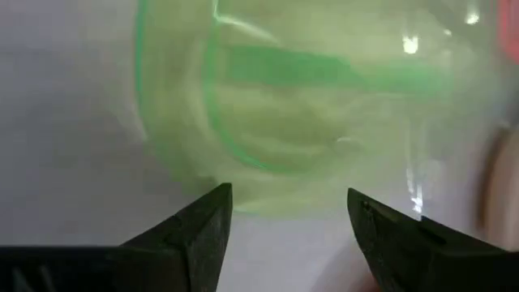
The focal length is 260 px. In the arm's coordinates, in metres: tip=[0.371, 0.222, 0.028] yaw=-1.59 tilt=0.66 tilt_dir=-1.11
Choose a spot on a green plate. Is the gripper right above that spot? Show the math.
Green plate: pixel (308, 122)
Where the gripper would land: (252, 181)
Gap right in the picture ≈ 0.036 m
Gap up in the picture ≈ 0.030 m
Picture right, in the arm's axes = (cos(yaw), sin(yaw)) = (cos(-1.59), sin(-1.59)) = (-0.019, -1.000)
Picture up, in the arm's axes = (-sin(yaw), cos(yaw)) = (1.000, -0.019)
Move = gap right × picture right + gap up × picture up = 0.036 × (-0.019, -1.000) + 0.030 × (1.000, -0.019) = (0.029, -0.037) m
Target = tip + move = (0.371, 0.222) + (0.029, -0.037) = (0.400, 0.185) m
Length of the move = √(0.029² + (-0.037)²) = 0.047 m
Lined up (within 0.02 m)? 0.047 ≥ 0.02, so no
